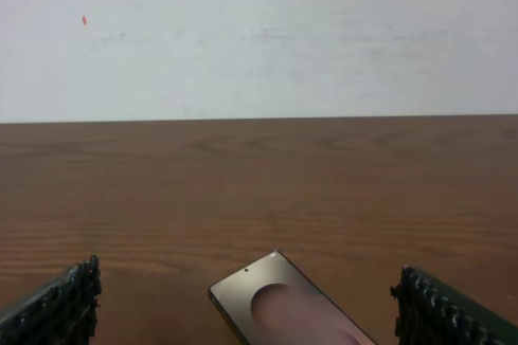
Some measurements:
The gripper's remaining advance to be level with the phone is 12 cm.
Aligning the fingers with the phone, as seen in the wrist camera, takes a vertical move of 16 cm down.
